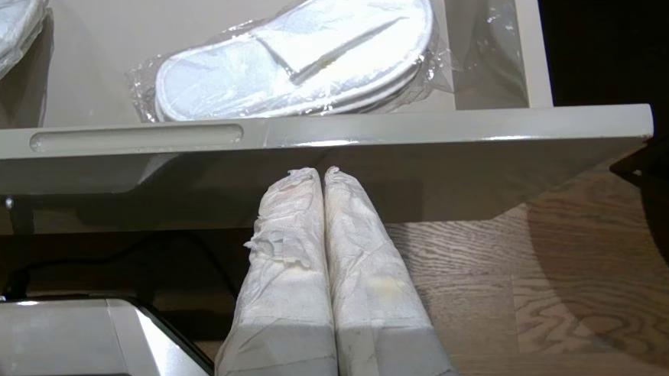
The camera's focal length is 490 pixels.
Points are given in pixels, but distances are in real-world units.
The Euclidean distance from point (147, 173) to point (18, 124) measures 302 millimetres.
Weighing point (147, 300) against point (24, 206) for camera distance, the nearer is point (24, 206).
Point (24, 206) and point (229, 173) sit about 169 millimetres from each other.
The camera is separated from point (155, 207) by 357 millimetres.
